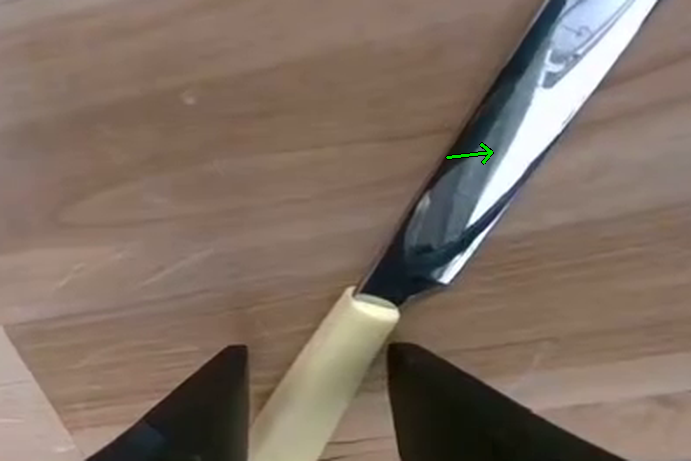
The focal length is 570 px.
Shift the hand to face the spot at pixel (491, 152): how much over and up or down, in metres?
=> 0.026 to the right, then 0.041 up
